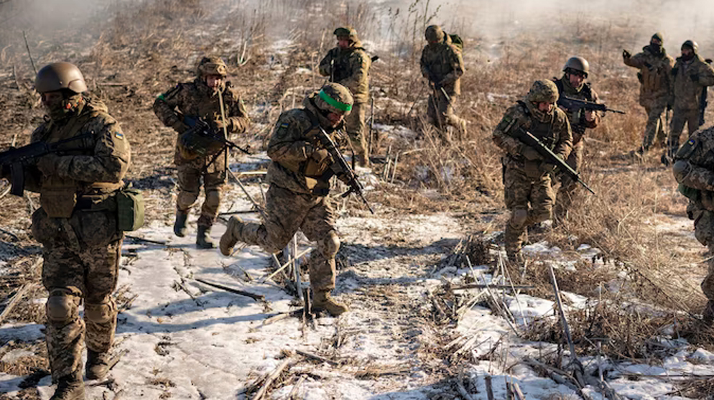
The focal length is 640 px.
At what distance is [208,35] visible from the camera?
14222mm

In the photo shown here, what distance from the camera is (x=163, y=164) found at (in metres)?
8.12

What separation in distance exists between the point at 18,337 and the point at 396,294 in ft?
8.96

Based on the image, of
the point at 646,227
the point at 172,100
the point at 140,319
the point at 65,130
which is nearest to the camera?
the point at 65,130

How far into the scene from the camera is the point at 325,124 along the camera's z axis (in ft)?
14.9

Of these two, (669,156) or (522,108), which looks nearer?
(522,108)

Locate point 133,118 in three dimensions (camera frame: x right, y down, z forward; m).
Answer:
(-3.39, -1.24, 9.80)

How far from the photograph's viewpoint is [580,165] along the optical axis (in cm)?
667

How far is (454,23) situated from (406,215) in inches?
435

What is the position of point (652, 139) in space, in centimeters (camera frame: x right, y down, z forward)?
(478, -97, 1014)

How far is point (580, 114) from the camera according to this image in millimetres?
6528

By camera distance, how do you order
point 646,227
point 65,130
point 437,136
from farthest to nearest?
point 437,136 > point 646,227 > point 65,130

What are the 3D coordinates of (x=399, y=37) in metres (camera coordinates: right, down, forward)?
(0.99, -3.74, 14.63)

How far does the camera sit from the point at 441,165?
8.53m

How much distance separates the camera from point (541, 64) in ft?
47.1

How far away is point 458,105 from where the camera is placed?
11.0m

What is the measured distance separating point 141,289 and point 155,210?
6.53 ft

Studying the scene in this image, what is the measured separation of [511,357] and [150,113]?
7.60m

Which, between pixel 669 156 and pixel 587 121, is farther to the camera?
pixel 669 156

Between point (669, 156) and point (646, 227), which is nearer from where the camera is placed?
point (646, 227)

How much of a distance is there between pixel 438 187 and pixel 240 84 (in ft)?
16.0

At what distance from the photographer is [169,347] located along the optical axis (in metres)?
4.21

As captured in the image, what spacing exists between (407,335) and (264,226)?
130cm
